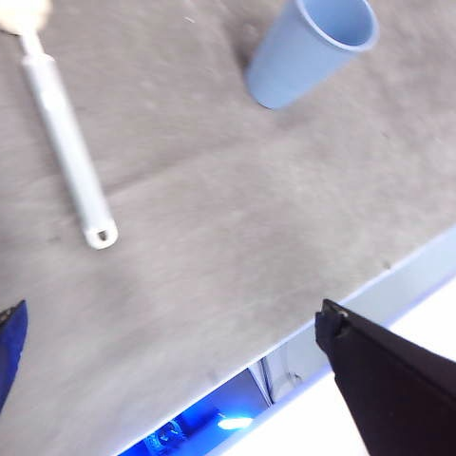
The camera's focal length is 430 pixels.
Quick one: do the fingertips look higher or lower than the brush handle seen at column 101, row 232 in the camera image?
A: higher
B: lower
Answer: B
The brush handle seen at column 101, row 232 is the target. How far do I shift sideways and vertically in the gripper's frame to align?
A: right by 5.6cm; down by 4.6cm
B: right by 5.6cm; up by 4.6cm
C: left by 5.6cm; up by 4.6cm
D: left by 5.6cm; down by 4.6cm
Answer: D
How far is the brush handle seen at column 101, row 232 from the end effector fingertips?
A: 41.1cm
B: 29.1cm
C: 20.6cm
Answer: C
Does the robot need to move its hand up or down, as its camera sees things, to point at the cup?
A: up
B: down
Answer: A
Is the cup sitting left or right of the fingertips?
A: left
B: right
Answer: B
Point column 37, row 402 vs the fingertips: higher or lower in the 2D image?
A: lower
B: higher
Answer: A
